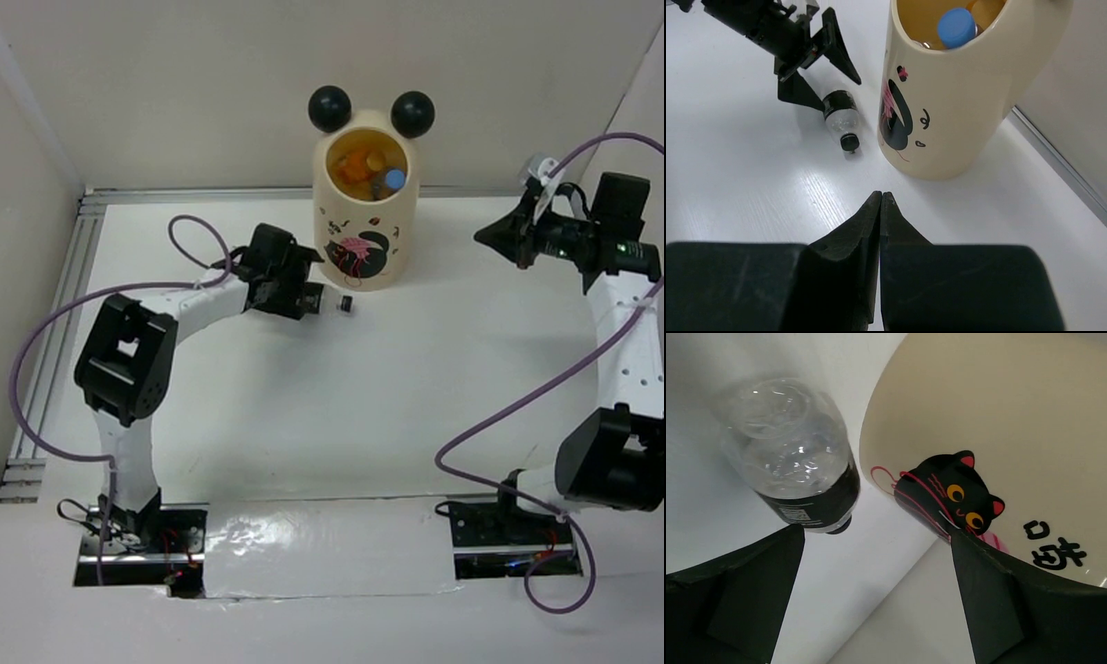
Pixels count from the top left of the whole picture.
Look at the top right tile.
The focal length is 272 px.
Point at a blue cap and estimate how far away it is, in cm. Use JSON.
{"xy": [955, 26], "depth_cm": 24.4}
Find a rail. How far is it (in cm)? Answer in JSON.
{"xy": [1059, 162], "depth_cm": 53.0}
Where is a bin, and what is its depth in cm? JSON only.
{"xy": [955, 104], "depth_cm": 30.5}
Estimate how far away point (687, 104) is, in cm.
51.4
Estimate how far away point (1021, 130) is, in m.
0.56
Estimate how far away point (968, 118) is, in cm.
32.9
